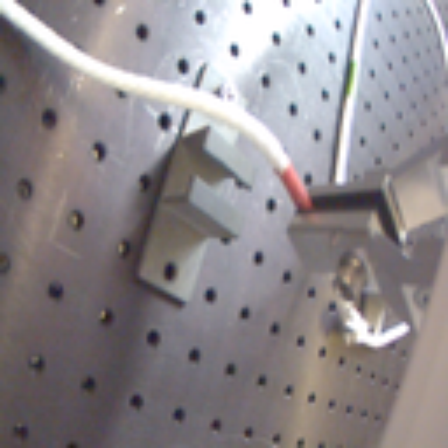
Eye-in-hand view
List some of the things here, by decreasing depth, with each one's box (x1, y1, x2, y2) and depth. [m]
white cable: [332, 0, 371, 186]; 0.240 m
gray plastic bracket: [140, 70, 252, 304]; 0.155 m
white cable: [0, 0, 290, 172]; 0.120 m

